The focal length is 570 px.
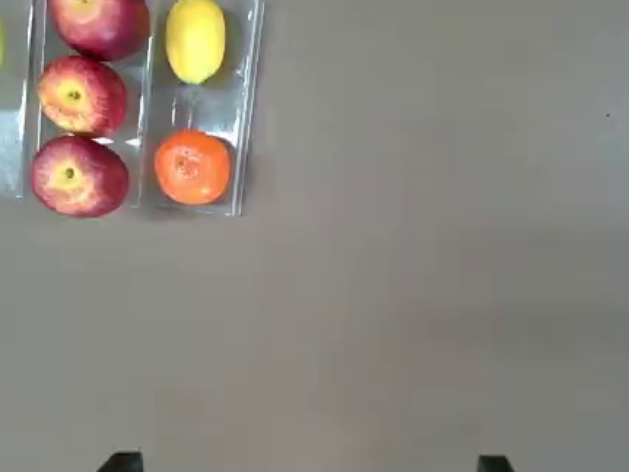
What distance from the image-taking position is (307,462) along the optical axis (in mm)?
675

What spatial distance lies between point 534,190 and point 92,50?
47.3 centimetres

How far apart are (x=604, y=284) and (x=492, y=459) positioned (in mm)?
568

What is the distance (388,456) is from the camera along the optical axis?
2.179 ft

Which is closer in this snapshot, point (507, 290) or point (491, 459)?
point (491, 459)

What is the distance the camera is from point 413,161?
2.063ft

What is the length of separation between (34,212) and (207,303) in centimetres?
22.7

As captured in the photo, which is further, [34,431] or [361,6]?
[34,431]

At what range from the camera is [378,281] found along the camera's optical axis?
2.118 feet

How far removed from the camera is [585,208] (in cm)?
61.6

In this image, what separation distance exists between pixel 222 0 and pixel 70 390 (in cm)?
48.8

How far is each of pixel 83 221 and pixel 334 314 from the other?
310 millimetres

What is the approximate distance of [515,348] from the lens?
2.092 feet

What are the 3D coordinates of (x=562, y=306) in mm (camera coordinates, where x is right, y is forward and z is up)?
(284, 628, -80)

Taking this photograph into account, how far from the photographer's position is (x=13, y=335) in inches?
27.33

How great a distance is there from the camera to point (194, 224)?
65.9cm

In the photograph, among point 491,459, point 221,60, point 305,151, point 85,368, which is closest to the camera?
point 491,459

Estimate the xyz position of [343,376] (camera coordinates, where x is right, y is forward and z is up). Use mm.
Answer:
(35, 660, -166)

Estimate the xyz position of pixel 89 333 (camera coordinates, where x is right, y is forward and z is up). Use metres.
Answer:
(-0.269, 0.685, -0.118)

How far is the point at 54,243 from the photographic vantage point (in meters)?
0.678

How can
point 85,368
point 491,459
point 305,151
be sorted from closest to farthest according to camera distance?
point 491,459 → point 305,151 → point 85,368

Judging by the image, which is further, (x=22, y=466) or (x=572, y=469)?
(x=22, y=466)

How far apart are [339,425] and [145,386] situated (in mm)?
240
